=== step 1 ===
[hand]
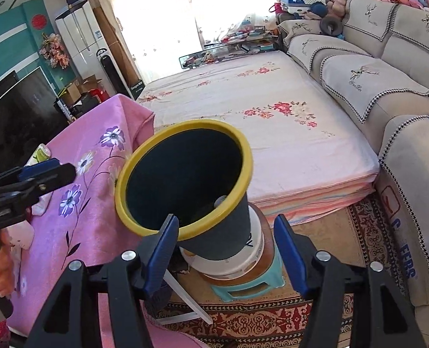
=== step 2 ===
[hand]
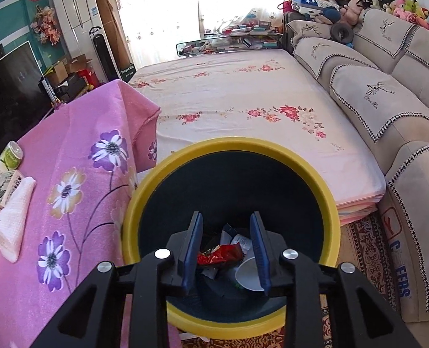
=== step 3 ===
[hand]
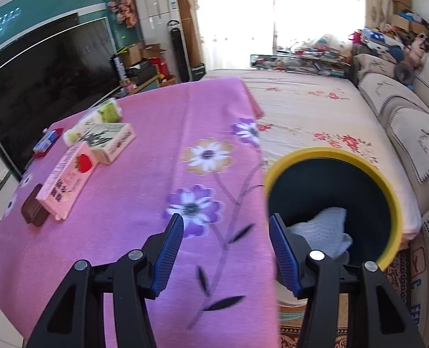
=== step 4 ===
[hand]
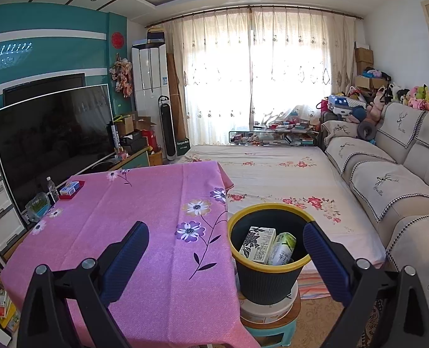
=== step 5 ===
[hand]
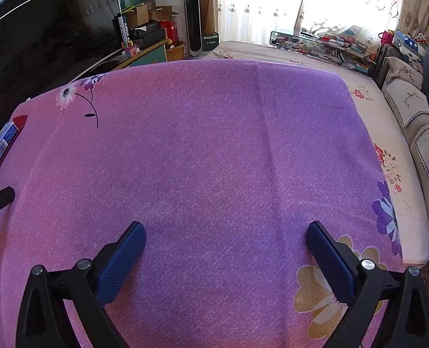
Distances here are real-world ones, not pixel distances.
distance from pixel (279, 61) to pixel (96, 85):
1700mm
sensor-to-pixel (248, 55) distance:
1547mm
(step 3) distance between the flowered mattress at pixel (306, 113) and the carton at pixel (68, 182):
1417mm
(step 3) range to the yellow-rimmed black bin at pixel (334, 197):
320mm
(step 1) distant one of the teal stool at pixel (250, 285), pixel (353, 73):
pixel (353, 73)
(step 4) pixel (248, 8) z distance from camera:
2048mm
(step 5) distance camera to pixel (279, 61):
1455mm
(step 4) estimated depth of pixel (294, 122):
2607mm
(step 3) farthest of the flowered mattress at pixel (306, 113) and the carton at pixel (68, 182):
the flowered mattress
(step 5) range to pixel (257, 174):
132mm
